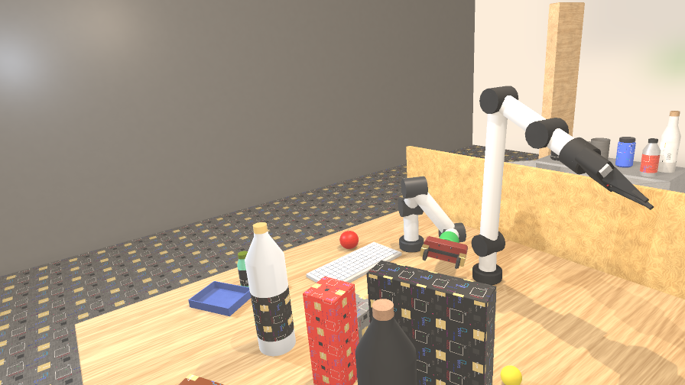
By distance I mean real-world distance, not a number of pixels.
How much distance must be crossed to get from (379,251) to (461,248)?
1.009 ft

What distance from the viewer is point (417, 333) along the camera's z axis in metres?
0.682

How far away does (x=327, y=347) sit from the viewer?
808 mm

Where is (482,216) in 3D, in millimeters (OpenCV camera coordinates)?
(384, 66, 1143)

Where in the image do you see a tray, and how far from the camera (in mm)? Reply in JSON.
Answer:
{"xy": [220, 298], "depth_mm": 1215}

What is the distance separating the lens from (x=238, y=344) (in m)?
1.013

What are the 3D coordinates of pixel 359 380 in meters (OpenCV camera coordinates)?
(0.025, 0.272, 0.600)

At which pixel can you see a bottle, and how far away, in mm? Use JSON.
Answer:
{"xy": [270, 293], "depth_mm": 912}

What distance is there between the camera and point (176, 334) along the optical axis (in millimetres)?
1068

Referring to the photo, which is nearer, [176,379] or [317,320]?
[317,320]

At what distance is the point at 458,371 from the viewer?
659mm

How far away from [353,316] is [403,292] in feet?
0.635

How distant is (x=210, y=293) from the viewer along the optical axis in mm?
1245

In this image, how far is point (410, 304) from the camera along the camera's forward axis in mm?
673

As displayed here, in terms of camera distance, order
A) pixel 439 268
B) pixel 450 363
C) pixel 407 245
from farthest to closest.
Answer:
pixel 407 245 → pixel 439 268 → pixel 450 363

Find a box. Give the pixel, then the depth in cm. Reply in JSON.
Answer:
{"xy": [332, 331], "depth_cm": 78.6}

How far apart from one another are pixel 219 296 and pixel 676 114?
1746 mm

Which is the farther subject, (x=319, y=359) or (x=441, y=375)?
(x=319, y=359)

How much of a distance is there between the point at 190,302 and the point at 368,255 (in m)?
0.560

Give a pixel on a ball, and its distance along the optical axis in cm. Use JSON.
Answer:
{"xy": [511, 375], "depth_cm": 80.4}

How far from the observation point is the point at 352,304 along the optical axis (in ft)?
2.693
